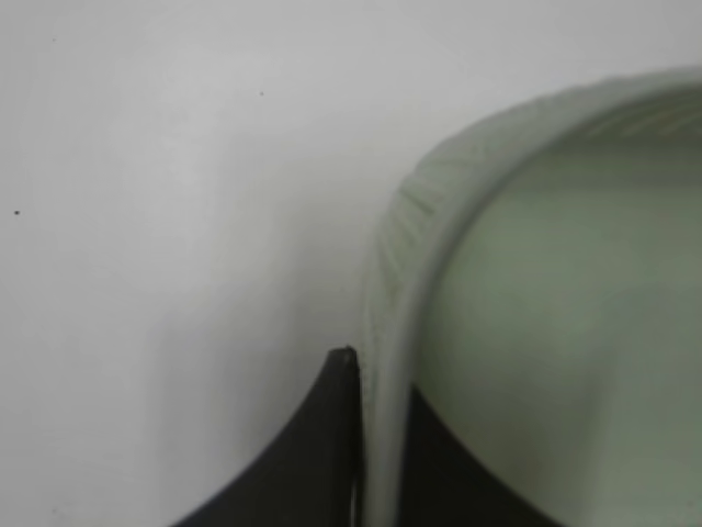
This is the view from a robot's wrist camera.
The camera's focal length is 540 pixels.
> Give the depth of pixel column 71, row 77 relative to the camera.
Around 20.5 cm.
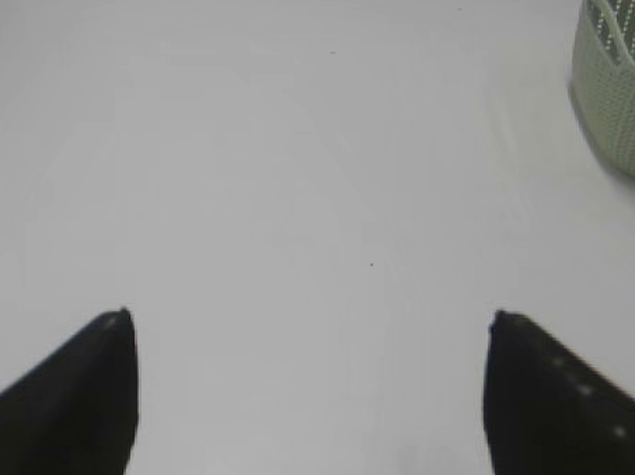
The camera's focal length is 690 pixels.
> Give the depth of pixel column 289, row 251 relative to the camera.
Around 44.0 cm.
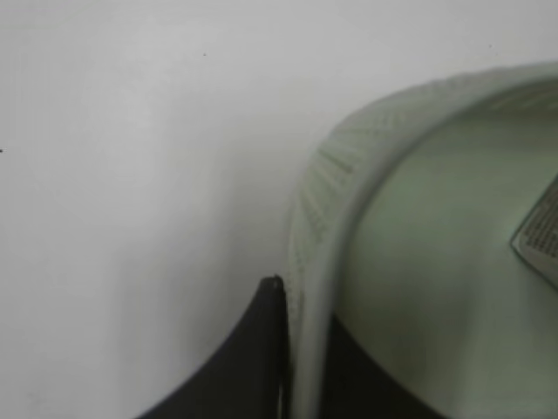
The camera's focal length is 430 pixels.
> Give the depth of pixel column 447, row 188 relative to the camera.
Around 19.0 cm.
